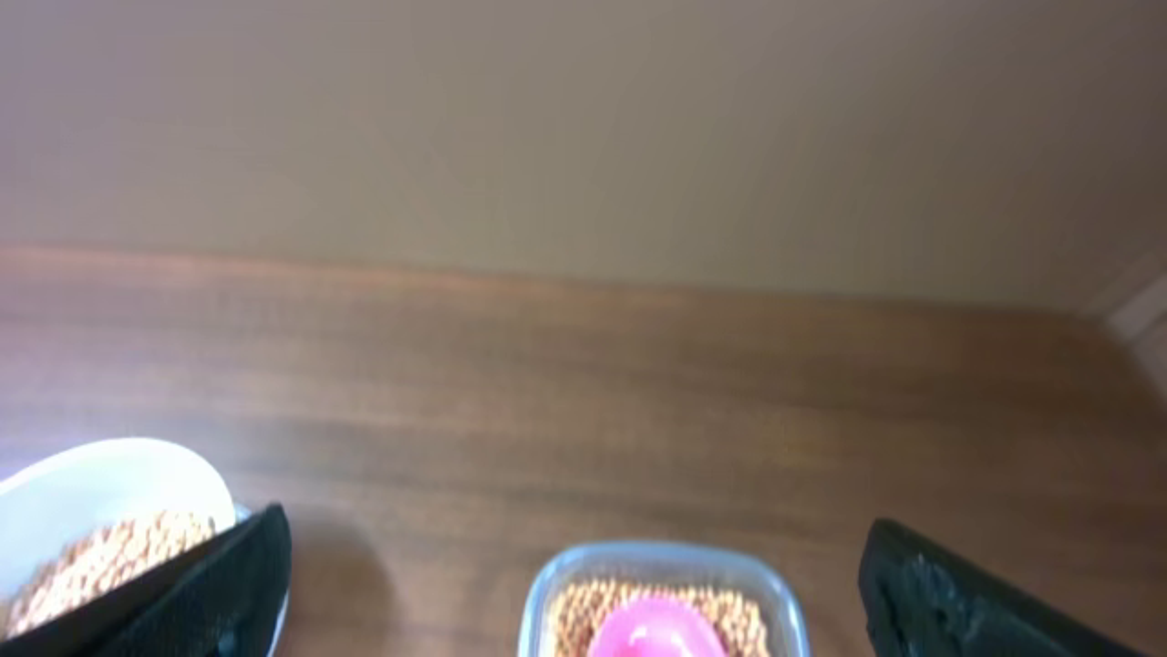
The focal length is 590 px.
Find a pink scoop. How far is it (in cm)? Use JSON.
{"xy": [653, 628], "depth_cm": 34.8}
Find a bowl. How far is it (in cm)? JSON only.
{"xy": [646, 563], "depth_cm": 35.9}
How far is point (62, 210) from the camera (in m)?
0.565
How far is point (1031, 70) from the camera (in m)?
0.414
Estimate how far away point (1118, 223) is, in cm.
51.2
